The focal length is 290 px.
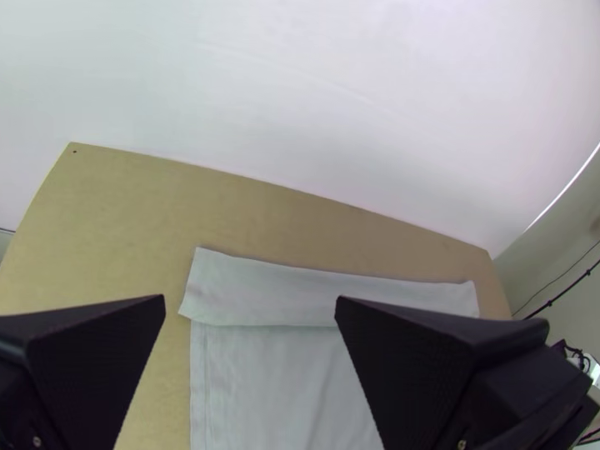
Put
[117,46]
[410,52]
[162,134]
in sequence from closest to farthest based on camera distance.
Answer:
[117,46] < [410,52] < [162,134]

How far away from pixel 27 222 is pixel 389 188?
68.7 centimetres

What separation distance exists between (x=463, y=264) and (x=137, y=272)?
2.579ft

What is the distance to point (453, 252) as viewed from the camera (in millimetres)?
729

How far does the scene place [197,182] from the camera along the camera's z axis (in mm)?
467

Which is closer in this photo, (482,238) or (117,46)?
(117,46)

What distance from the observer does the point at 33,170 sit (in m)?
0.407

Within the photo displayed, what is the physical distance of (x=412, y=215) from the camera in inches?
28.16

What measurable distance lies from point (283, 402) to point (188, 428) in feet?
0.397

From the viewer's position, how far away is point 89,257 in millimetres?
301

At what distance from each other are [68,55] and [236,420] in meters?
0.569

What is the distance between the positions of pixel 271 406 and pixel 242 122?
1.395ft

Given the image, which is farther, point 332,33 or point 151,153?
point 151,153

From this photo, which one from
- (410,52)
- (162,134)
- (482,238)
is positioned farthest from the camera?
(482,238)

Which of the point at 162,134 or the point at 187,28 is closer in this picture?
the point at 187,28

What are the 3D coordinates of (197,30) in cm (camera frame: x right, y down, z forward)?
(-12.9, -27.5, 31.6)

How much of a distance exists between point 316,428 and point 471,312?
0.497 m

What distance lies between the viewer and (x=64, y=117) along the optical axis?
1.160 feet

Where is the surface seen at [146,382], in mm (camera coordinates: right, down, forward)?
(-163, 177, 251)

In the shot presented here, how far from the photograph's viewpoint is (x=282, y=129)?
1.557 feet

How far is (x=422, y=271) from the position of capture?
0.604 meters

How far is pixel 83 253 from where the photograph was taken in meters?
0.299

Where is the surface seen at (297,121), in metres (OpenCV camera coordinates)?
(0.000, -0.175, 0.467)
